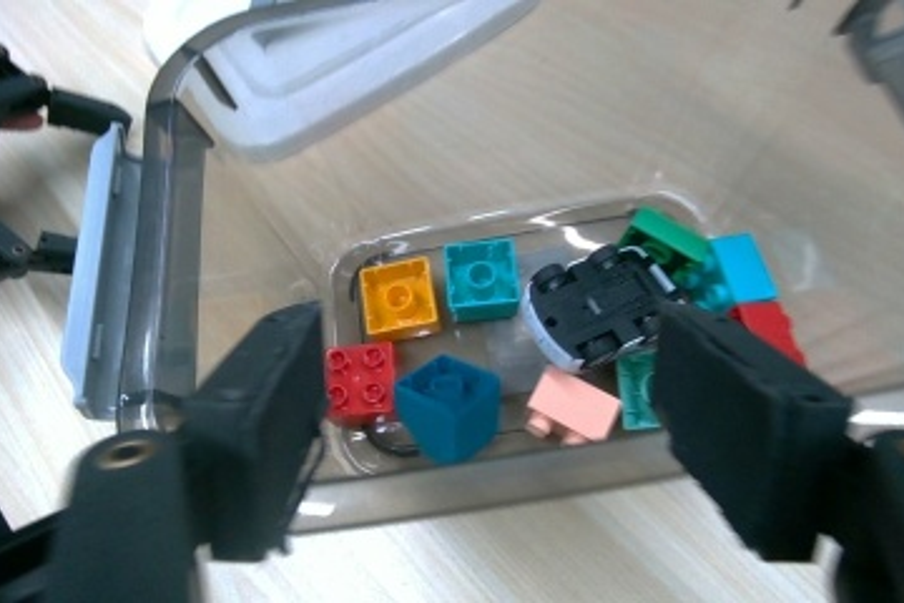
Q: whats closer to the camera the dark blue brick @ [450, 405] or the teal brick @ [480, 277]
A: the dark blue brick
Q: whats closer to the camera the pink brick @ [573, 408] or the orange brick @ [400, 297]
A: the pink brick
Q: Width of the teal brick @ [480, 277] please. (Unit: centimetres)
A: 3.4 cm
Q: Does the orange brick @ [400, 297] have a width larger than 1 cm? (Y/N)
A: Y
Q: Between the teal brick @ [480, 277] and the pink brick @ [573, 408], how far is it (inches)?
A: 2.9 in
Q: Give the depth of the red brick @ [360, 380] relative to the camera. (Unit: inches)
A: 9.4 in
